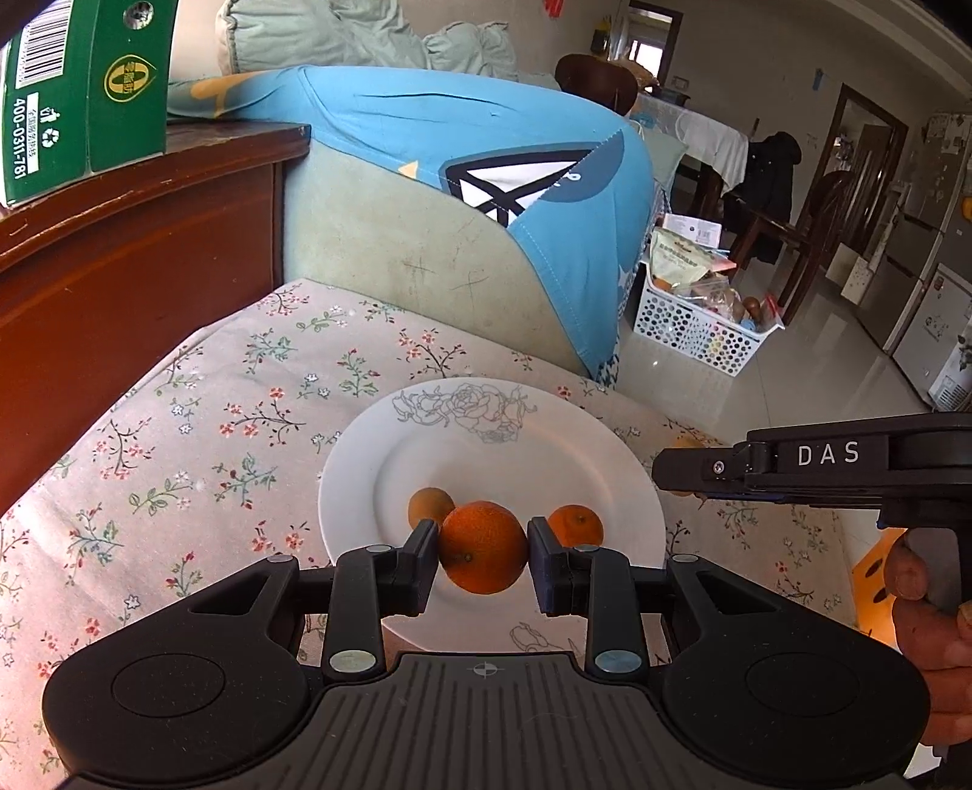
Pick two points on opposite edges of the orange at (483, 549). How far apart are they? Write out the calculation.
Physical size ≈ 3.0 cm
Opposite edges: (483, 501), (483, 594)
Size in pixels = 594 - 501 = 93 px
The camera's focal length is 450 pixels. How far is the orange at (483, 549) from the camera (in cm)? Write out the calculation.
Distance from the camera = focal length × physical size / size in pixels = 450 × 3.0 / 93 = 14.5 cm
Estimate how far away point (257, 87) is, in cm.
31.2
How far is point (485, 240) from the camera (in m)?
0.34
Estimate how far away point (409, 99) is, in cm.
28.7
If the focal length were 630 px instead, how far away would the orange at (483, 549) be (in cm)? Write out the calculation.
Distance from the camera = focal length × physical size / size in pixels = 630 × 3.0 / 93 = 20.3 cm
